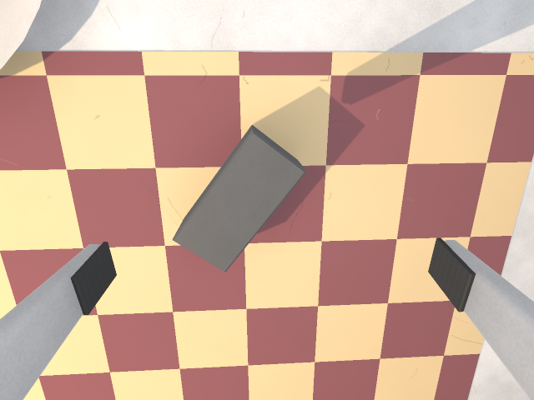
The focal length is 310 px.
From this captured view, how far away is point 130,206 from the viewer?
0.191 meters

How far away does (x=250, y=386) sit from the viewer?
0.794ft

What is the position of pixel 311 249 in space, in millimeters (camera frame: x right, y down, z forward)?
(30, 34, 207)

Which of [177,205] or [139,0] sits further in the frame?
[177,205]

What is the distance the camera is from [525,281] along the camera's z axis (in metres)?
0.227

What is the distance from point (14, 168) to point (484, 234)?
0.995 ft

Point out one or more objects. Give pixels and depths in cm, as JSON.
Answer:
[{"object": "block", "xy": [240, 199], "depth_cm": 15.7}]

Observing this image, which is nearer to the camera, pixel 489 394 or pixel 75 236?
pixel 75 236

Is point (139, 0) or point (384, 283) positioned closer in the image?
point (139, 0)

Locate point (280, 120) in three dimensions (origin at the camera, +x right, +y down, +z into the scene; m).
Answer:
(0.008, -0.046, 0.179)

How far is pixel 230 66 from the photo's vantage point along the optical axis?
6.64 inches

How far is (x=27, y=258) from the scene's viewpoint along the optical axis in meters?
0.197

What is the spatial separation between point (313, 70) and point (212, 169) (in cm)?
8.2

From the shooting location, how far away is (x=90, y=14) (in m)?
0.158

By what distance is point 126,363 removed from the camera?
22.8 centimetres

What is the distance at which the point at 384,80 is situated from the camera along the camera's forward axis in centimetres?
17.6

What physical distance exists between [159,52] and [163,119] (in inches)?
1.36

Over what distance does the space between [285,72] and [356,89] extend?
1.65 inches
